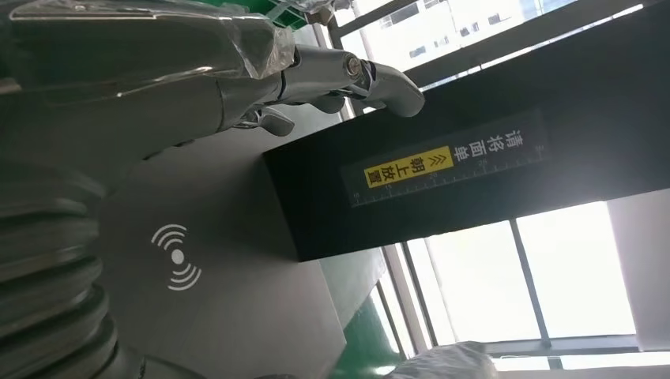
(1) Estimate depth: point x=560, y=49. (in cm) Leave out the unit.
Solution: 27.0
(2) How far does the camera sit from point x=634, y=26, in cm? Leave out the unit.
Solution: 25.2
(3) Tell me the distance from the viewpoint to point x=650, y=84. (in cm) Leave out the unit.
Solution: 25.4
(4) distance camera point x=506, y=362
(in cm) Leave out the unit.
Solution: 205.9
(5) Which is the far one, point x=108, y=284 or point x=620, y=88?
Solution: point x=620, y=88
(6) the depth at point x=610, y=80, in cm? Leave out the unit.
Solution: 26.2
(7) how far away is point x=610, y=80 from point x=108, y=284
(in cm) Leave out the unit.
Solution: 38.9
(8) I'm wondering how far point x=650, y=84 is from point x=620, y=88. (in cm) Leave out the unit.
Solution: 1.8
